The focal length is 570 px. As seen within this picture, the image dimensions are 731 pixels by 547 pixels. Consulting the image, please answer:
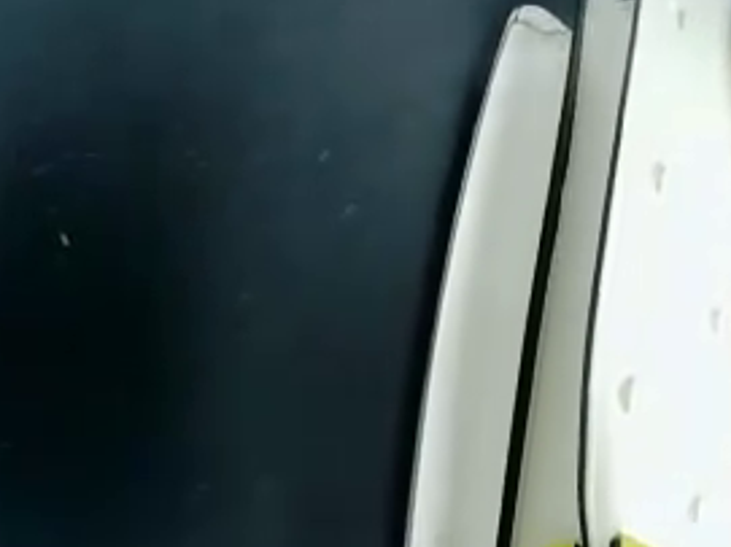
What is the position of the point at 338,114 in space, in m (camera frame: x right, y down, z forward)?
(-0.009, -0.042, 0.151)

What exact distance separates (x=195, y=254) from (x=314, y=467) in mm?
57

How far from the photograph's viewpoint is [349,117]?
152 mm

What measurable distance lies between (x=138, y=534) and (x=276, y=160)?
0.093 meters

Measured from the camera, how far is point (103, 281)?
0.123 meters

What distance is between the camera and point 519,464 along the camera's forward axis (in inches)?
5.13

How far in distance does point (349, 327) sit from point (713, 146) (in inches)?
4.24

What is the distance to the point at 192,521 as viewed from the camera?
0.120 metres

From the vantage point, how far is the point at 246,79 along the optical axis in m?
0.143

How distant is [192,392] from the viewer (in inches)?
4.96

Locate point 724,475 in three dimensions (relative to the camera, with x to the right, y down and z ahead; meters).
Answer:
(0.088, 0.052, 0.116)

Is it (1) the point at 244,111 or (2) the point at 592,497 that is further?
(1) the point at 244,111

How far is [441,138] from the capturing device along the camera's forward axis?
0.161m

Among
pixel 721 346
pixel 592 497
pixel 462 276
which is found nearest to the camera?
pixel 592 497

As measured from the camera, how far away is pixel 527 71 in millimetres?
170

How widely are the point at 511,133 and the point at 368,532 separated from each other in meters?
0.118

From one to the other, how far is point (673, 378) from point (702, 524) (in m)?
0.040

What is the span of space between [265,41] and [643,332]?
12.2cm

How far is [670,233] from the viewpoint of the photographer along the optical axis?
119 millimetres

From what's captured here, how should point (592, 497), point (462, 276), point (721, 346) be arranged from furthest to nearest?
point (462, 276)
point (721, 346)
point (592, 497)

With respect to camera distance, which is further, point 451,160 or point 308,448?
point 451,160

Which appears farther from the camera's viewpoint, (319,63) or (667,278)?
(319,63)

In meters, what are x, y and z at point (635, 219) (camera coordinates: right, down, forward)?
(0.058, -0.013, 0.115)
